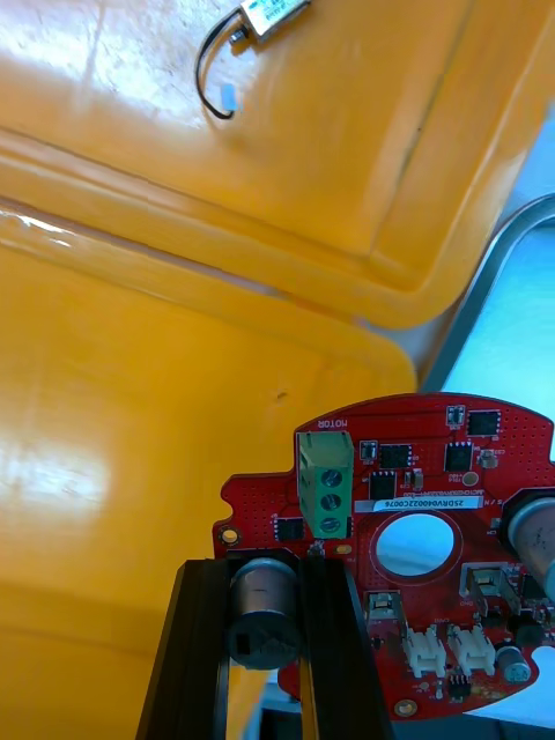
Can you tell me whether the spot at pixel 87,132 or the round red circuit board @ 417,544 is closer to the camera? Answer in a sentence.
Depth-wise, of the spot at pixel 87,132 and the round red circuit board @ 417,544, the nearer is the spot at pixel 87,132.

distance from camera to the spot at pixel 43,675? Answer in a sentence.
In this image, the depth of the spot at pixel 43,675 is roughly 296 mm.

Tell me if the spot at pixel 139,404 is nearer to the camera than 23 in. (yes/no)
yes

